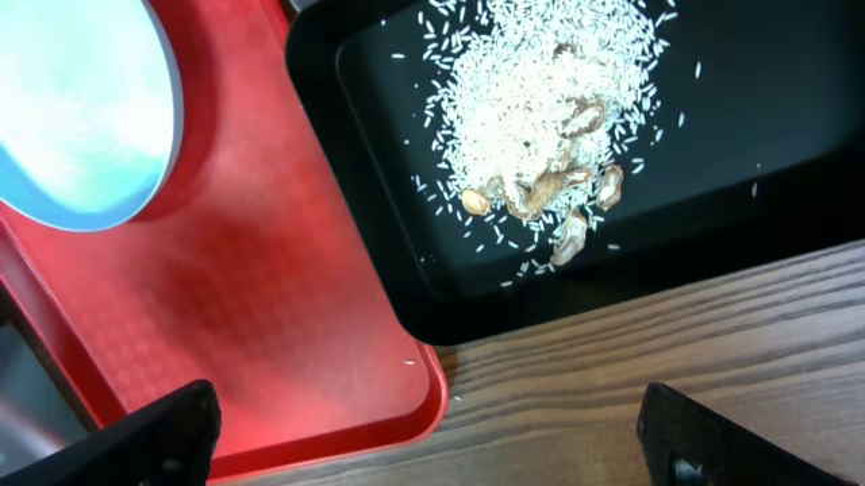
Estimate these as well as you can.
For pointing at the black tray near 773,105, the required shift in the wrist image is up.
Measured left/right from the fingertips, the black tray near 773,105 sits 16.7 cm to the right.
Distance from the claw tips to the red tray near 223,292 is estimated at 25.8 cm.
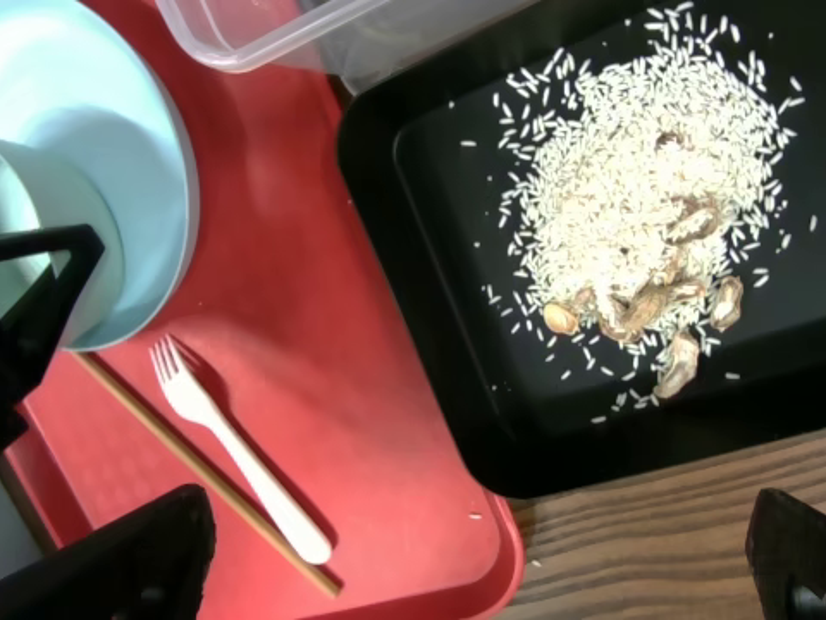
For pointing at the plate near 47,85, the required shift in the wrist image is up.
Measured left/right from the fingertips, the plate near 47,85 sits 22.9 cm to the left.
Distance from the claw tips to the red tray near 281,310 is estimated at 22.9 cm.
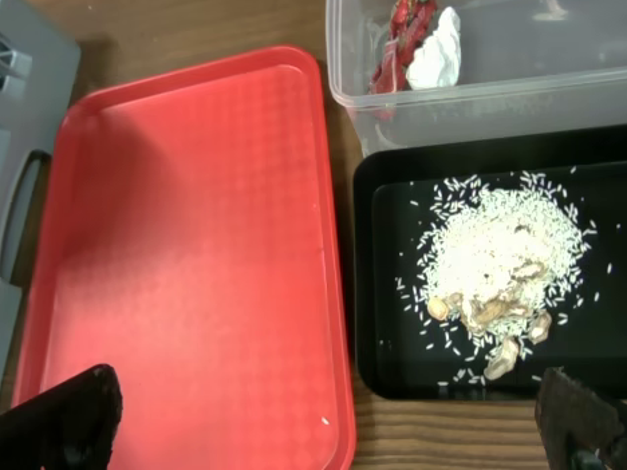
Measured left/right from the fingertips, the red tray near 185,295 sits 12.9 cm to the left.
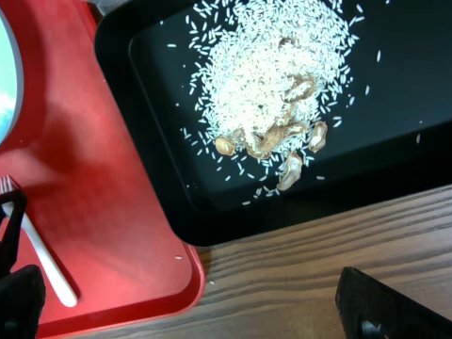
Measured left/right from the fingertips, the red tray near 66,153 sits 11.8 cm to the left.
